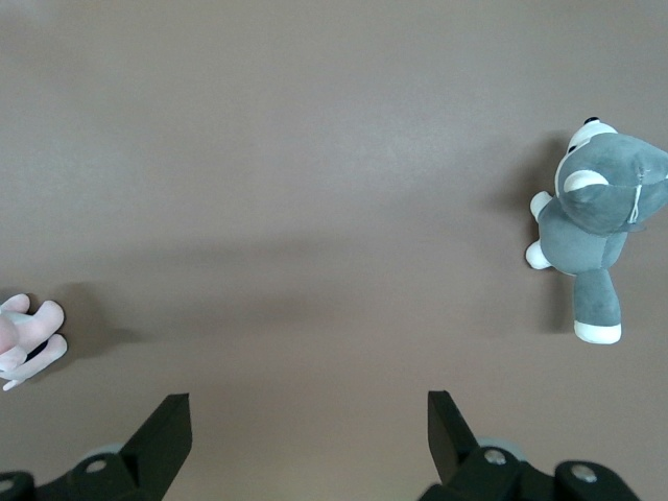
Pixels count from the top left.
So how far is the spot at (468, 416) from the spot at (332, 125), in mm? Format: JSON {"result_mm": 493}
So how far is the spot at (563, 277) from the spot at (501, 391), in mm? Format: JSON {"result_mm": 201}
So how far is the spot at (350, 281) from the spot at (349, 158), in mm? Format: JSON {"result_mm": 180}
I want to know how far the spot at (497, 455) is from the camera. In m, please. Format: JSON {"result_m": 0.103}
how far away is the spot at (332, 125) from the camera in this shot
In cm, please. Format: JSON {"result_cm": 57.3}
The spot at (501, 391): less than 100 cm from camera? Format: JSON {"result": true}
